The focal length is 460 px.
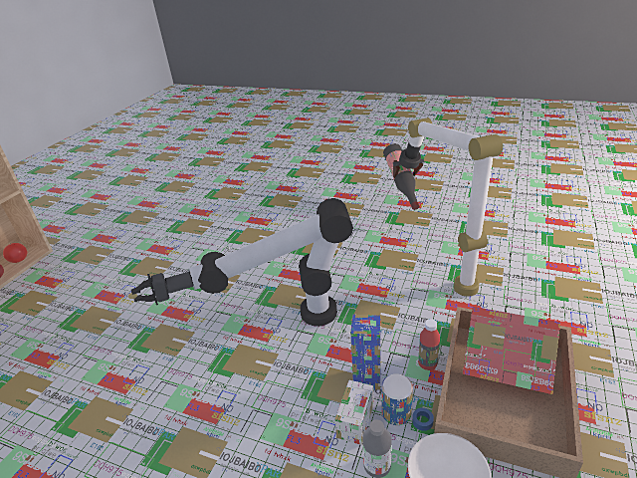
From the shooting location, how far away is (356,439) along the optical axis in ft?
3.599

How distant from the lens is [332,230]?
125.3 cm

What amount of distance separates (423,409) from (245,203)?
1.273 metres

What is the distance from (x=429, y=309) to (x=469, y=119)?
1657 millimetres

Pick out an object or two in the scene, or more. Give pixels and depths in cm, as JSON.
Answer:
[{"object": "bottle", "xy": [402, 174], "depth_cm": 178.8}, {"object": "box", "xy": [354, 411], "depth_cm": 109.2}]

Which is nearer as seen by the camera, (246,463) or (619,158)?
(246,463)

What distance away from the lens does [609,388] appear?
1.178 meters

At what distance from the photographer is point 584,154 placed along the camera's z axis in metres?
2.249

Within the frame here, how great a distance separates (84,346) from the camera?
144.5cm

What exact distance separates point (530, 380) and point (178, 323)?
3.415ft

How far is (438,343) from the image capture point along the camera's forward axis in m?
1.219

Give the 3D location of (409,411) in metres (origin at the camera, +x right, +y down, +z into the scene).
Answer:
(0.221, 0.419, 1.123)

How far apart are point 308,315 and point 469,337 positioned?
18.96 inches

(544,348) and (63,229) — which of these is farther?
(63,229)

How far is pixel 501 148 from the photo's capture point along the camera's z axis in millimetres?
1221

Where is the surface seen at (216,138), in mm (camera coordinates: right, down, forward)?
(-615, -603, 2788)

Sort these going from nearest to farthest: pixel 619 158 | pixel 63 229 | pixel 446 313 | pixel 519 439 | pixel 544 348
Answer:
pixel 519 439 → pixel 544 348 → pixel 446 313 → pixel 63 229 → pixel 619 158

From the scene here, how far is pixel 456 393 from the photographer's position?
119.7 cm
